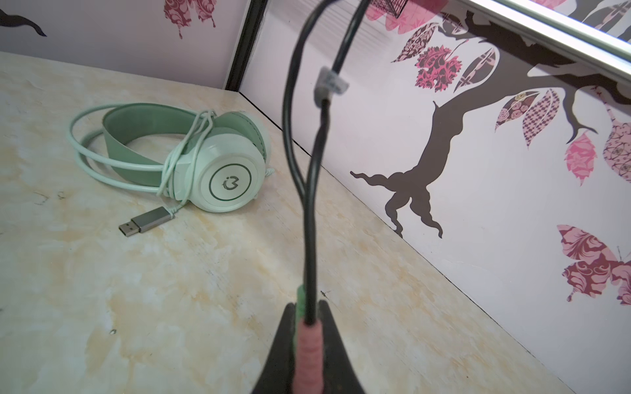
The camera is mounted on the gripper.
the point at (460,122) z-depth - 46.0 cm
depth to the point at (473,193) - 47.2 cm
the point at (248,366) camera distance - 19.1 cm
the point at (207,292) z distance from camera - 21.8 cm
